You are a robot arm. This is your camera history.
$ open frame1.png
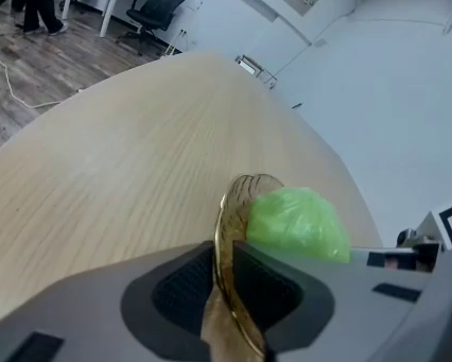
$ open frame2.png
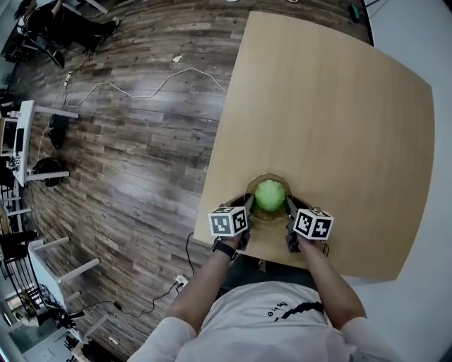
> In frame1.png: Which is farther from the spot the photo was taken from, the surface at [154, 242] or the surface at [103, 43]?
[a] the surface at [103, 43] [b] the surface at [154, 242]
[a]
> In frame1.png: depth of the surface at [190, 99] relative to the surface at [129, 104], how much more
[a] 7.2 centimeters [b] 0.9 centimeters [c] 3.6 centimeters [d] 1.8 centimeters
[a]
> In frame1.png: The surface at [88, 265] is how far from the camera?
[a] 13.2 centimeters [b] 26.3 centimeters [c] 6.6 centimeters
[c]
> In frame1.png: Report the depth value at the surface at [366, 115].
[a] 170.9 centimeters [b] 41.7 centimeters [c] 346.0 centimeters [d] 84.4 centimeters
[d]
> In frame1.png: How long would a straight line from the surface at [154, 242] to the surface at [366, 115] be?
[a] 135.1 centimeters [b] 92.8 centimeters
[a]
